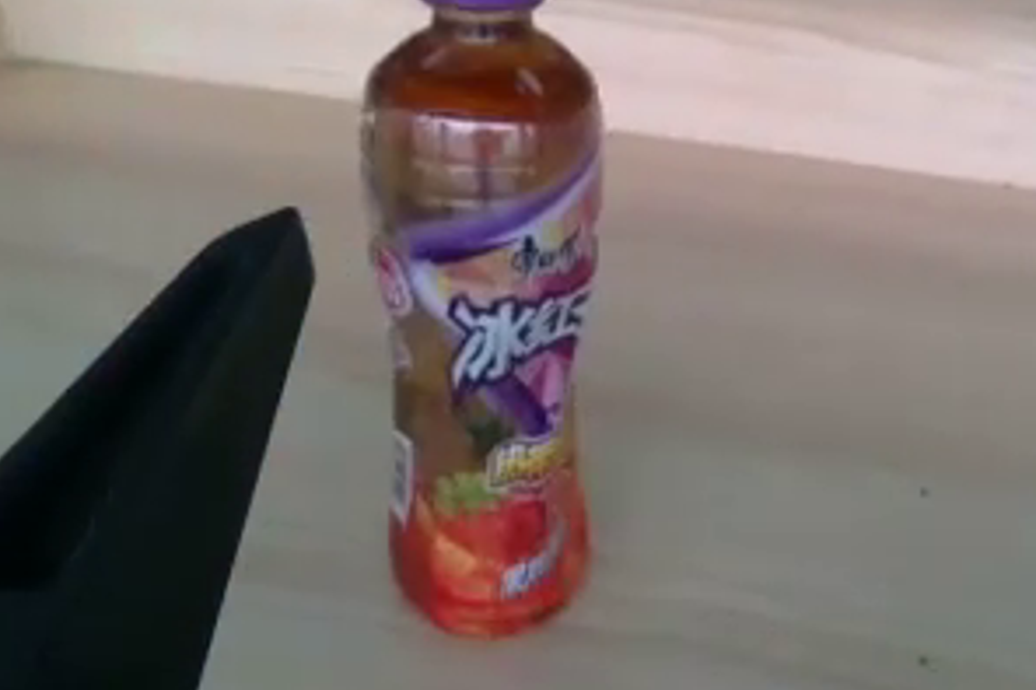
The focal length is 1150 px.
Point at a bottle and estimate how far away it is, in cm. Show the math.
Pixel: (484, 127)
Endpoints: (376, 276), (593, 276)
Size in the image = 593 - 376 = 217 px
Physical size ≈ 5.5 cm
Depth = focal length × physical size / size in the image = 1150 × 5.5 / 217 = 29.1 cm
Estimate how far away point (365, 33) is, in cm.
71.1
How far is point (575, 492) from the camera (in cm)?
35.4
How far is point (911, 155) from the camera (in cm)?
68.6
